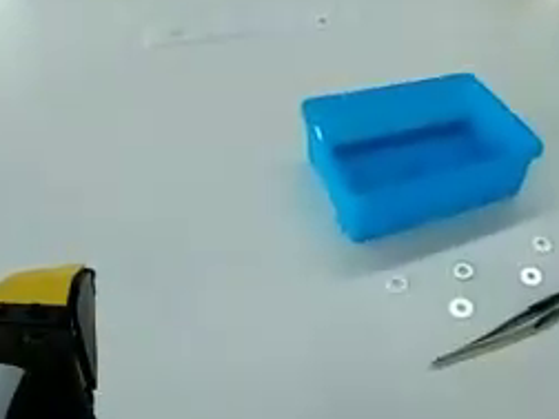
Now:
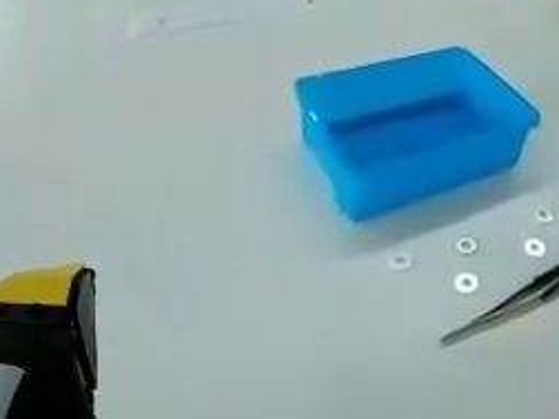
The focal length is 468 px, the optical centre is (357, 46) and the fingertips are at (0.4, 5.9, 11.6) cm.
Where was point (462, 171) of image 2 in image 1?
[463, 198]
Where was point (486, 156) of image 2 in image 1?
[488, 183]
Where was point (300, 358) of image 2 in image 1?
[297, 371]
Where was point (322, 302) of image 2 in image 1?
[321, 319]
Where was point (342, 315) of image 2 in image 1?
[339, 333]
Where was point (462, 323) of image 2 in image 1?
[455, 347]
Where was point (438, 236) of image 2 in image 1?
[436, 260]
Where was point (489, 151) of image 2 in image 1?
[491, 179]
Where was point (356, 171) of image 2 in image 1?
[359, 194]
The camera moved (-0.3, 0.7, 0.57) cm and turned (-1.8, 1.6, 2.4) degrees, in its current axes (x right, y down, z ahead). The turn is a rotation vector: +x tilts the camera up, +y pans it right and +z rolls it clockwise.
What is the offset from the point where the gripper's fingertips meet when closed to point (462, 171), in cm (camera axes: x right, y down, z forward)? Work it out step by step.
Same point in image 1: (463, 198)
Lens distortion: small
With the camera's turn undone = (463, 198) rotated by (1.8, -1.6, -2.4) degrees = (454, 177)
Shift in x = 454 - 462 = -8 px, too small to triangulate
Depth ≈ 34.3 cm
Right of the camera ≈ 8.0 cm
Down from the camera ≈ 9.6 cm
From the fingertips = (right, down, depth) - fingertips = (8.0, 9.6, 34.3) - (0.4, 5.9, 11.6) = (7.6, 3.7, 22.7) cm
If I closed now, would that point be between the fingertips? no
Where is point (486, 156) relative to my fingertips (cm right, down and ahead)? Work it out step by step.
Same point in image 1: (488, 183)
Lens distortion: small
With the camera's turn undone = (488, 183) rotated by (1.8, -1.6, -2.4) degrees = (478, 161)
Shift in x = 478 - 486 = -8 px, too small to triangulate
Depth ≈ 34.6 cm
Right of the camera ≈ 10.0 cm
Down from the camera ≈ 8.5 cm
From the fingertips = (right, down, depth) - fingertips = (10.0, 8.5, 34.6) - (0.4, 5.9, 11.6) = (9.6, 2.6, 23.0) cm
If I closed now, would that point be between the fingertips? no
